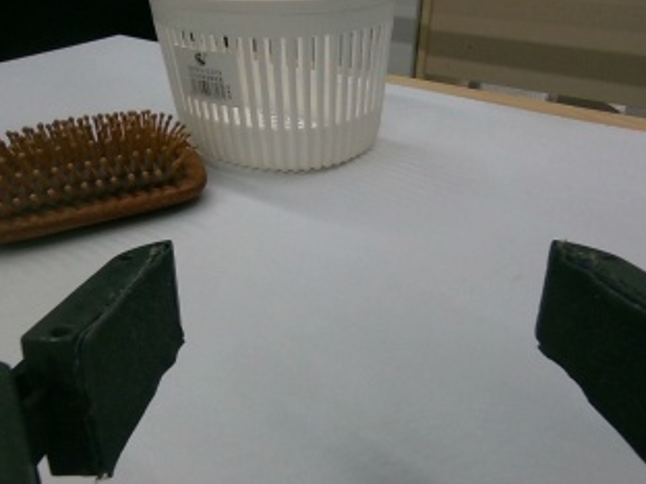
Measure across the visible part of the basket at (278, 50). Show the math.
True size ≈ 13.2 cm
Opposite edges: (170, 79), (384, 79)
Size in the image = 384 - 170 = 214 px
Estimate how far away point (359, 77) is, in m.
0.26
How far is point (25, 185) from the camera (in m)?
0.22
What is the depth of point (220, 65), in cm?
24.7
